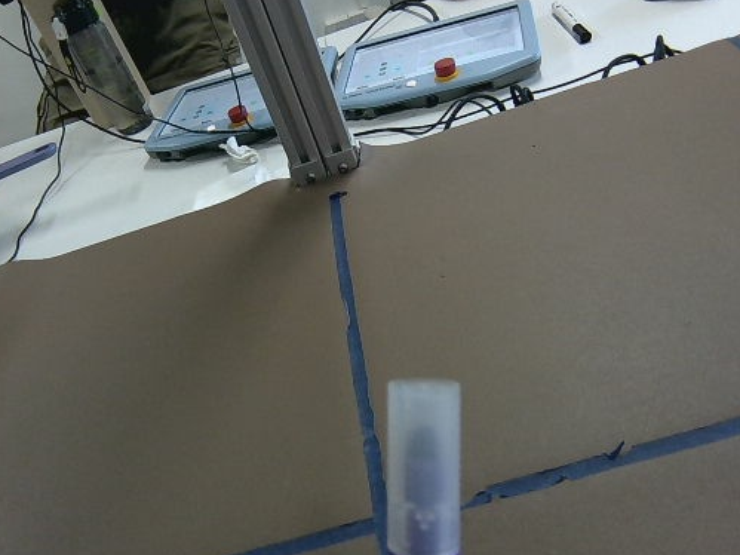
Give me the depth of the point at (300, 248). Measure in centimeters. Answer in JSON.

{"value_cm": 59.7}

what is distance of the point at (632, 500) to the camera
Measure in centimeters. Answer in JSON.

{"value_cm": 34.5}

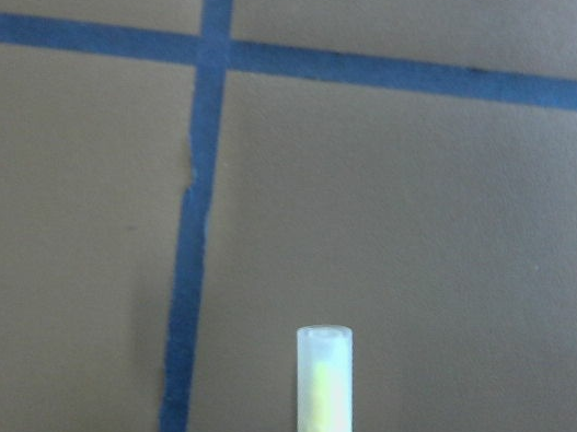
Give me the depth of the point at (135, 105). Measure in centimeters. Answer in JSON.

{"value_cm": 16.9}

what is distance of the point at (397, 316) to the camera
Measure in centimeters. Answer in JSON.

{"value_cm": 17.1}

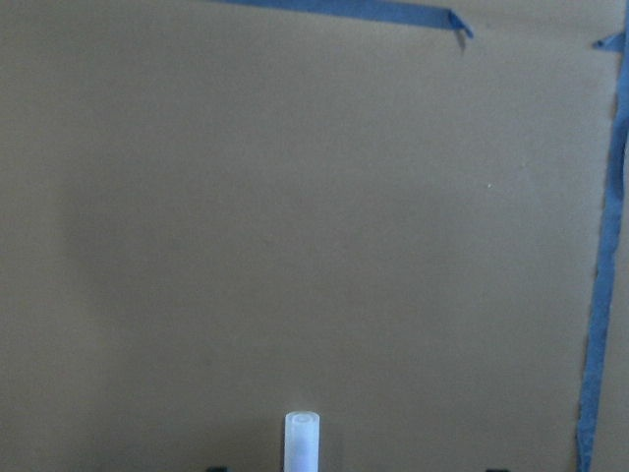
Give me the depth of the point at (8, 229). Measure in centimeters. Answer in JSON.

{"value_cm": 20.7}

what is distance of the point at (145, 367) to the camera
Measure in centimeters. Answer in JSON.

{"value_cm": 21.2}

